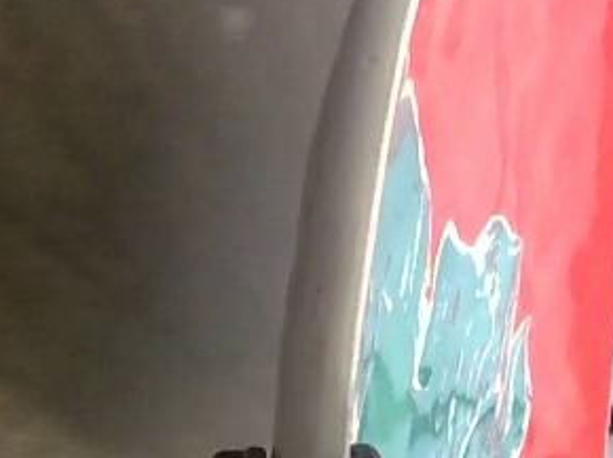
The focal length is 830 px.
sensor-to-surface at (x=168, y=176) distance - 164 mm
the surface at (x=24, y=68) observed depth - 124 mm
lens-to-surface at (x=434, y=218) distance - 153 mm
